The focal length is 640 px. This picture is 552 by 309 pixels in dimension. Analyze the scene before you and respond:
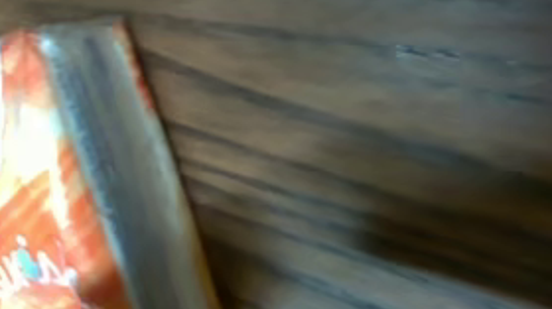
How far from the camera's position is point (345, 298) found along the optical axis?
120 millimetres

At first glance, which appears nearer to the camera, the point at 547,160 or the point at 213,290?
the point at 547,160

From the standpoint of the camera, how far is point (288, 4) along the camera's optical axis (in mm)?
111

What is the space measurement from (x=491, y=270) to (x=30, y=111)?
78mm

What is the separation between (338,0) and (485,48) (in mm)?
23

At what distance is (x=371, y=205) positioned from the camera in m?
0.114

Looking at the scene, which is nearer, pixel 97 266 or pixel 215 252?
pixel 97 266

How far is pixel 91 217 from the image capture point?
0.103 m

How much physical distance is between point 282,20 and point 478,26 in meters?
0.030

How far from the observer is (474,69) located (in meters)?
0.103

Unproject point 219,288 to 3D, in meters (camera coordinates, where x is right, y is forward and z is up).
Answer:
(-0.012, 0.130, -0.027)

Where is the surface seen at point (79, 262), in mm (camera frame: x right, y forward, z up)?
(-33, 103, -18)

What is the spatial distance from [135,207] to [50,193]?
16 millimetres

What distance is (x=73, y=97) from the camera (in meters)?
0.104

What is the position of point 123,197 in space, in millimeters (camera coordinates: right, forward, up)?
(-27, 109, -8)

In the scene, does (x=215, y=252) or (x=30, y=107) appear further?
(x=215, y=252)

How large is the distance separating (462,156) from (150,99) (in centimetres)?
5.6

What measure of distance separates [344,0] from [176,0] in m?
0.031

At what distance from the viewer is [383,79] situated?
0.356 feet

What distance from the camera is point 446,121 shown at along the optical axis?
10.7cm

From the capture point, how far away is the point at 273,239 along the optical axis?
4.83 inches
